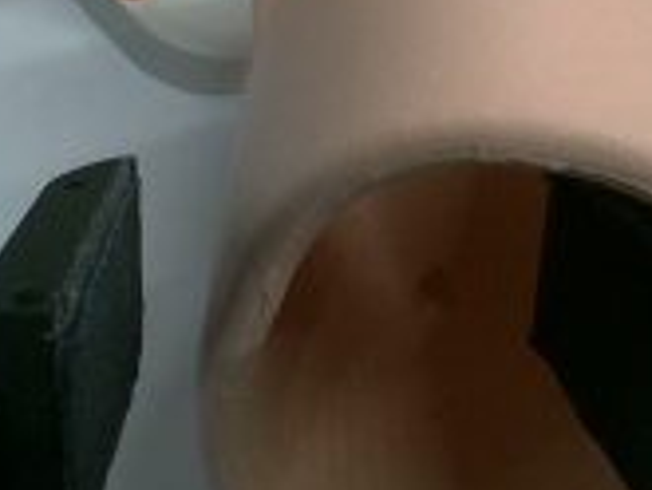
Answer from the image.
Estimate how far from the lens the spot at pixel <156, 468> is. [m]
Around 0.144 m.

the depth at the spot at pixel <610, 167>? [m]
That's 0.072 m.

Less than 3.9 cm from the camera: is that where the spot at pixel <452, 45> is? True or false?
False

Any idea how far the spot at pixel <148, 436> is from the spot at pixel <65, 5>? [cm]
Somewhere around 12.3 cm.

